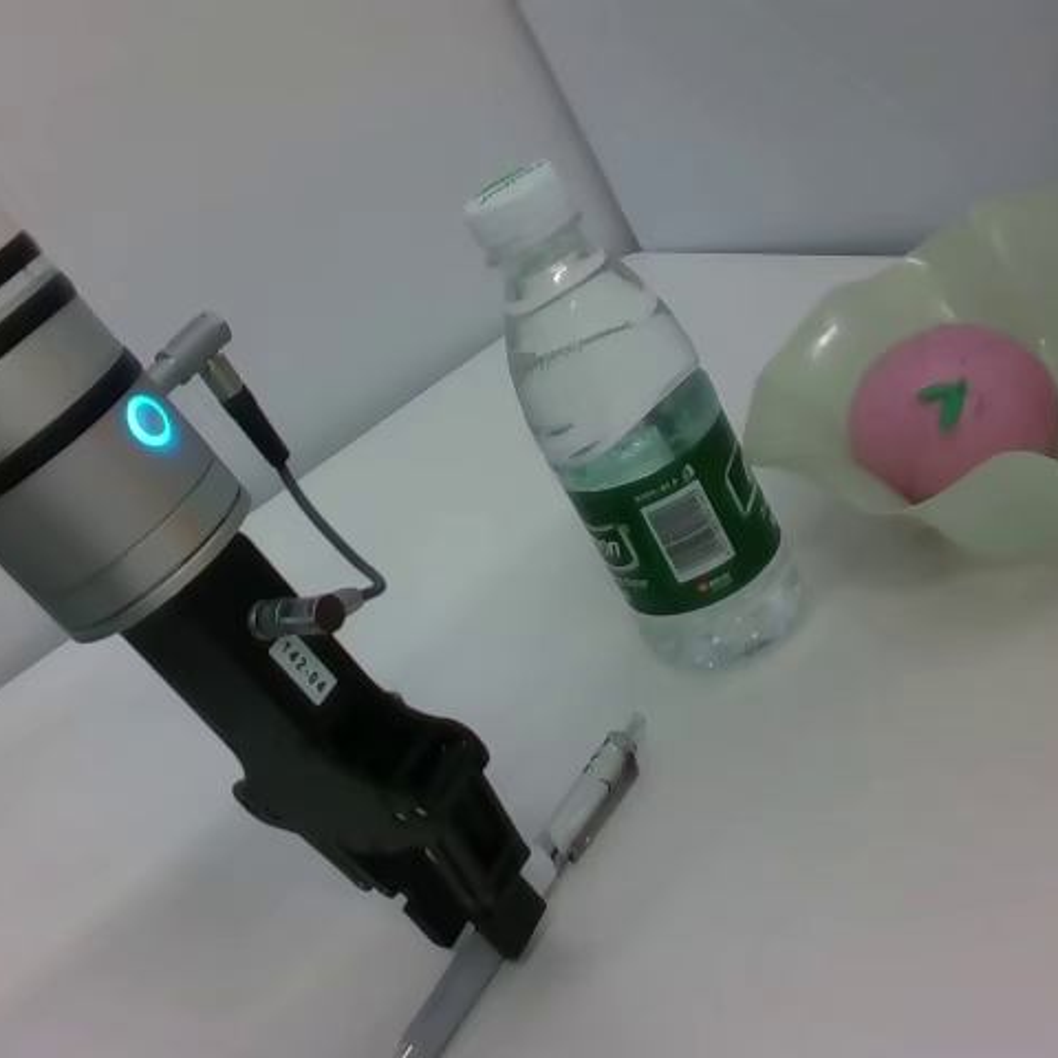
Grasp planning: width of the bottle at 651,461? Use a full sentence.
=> To grasp the bottle at 651,461, the gripper must open about 0.058 m.
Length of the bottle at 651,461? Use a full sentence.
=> At its longest, the bottle at 651,461 measures roughly 0.177 m.
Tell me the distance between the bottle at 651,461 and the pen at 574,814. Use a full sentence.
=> A straight line from the bottle at 651,461 to the pen at 574,814 would be 0.114 m long.
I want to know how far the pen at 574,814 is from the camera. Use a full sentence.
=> In this image, the depth of the pen at 574,814 is roughly 0.420 m.
